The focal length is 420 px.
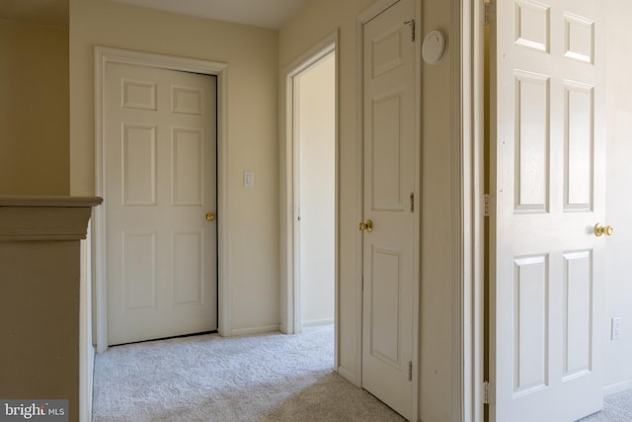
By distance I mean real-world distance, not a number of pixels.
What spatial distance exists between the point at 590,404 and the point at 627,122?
1.43 metres

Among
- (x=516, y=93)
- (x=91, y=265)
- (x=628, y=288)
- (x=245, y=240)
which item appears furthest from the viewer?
(x=245, y=240)

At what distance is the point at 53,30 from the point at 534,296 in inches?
148

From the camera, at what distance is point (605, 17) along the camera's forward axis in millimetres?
2008

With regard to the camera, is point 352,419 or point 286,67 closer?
point 352,419

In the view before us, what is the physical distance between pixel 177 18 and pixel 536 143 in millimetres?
2548

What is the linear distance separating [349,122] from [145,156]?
60.8 inches

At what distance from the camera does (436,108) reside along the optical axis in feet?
5.85

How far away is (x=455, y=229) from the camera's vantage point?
167cm

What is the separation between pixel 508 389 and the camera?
1.72 metres

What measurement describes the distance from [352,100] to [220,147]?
49.0 inches

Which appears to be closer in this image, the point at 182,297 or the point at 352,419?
the point at 352,419

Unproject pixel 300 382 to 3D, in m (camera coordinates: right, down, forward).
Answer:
(-0.09, 0.96, 2.36)

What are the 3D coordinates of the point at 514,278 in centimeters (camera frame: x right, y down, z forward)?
(82, 28, 175)

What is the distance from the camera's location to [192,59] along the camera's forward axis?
308 centimetres

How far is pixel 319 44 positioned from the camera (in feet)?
8.88

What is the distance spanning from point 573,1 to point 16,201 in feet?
7.33

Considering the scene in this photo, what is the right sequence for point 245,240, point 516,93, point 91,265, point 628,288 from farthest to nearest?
point 245,240 > point 91,265 > point 628,288 > point 516,93

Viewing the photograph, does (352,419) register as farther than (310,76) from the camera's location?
No

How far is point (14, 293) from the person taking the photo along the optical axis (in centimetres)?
89

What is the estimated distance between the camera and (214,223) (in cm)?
329

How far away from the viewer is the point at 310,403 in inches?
83.3

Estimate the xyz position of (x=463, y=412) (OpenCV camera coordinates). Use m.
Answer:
(0.58, 0.79, 1.65)
